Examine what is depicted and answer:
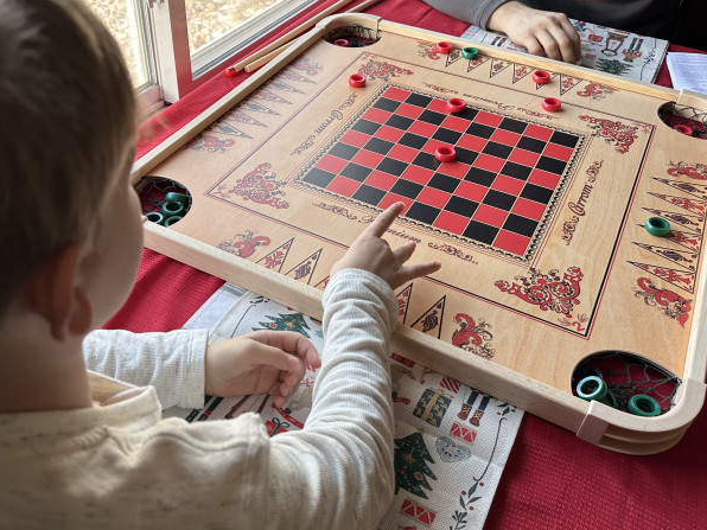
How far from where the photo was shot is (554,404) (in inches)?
29.2

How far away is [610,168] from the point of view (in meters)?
1.08

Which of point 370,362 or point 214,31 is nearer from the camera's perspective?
point 370,362

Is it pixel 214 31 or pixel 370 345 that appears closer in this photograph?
pixel 370 345

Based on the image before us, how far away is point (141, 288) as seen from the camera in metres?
0.88

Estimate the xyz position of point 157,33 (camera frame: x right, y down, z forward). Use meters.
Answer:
(-0.46, -0.54, 1.47)

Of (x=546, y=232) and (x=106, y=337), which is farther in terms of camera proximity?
(x=546, y=232)

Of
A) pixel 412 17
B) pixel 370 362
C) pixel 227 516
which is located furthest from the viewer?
pixel 412 17

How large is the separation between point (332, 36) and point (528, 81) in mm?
442

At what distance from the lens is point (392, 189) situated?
40.5 inches

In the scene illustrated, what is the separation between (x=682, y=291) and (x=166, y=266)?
2.33 ft

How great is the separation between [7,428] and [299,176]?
27.1 inches

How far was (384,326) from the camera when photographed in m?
0.77

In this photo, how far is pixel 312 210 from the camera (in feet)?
3.21

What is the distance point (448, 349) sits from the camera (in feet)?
2.57

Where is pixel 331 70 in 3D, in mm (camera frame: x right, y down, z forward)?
(-45, -394, 1292)

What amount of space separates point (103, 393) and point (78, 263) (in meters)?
0.22

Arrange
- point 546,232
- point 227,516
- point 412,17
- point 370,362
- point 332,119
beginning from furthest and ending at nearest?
1. point 412,17
2. point 332,119
3. point 546,232
4. point 370,362
5. point 227,516

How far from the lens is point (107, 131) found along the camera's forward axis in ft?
1.30

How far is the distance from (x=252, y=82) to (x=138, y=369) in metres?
0.69

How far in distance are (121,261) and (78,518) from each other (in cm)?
18

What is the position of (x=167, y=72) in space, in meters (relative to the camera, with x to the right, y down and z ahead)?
(-0.45, -0.47, 1.53)

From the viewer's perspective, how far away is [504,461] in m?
0.72
